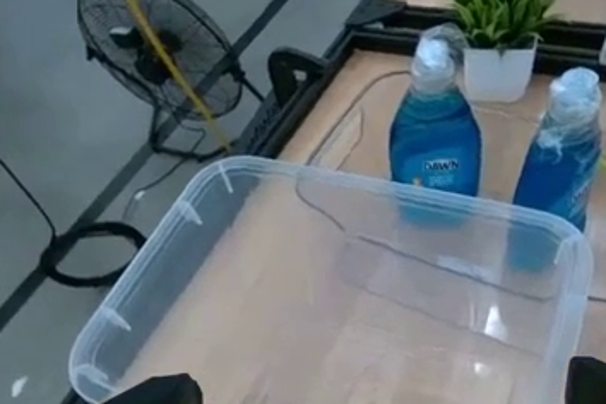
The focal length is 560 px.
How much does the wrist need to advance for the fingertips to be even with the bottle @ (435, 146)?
34.6 centimetres or so.
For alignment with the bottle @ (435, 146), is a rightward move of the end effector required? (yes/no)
yes
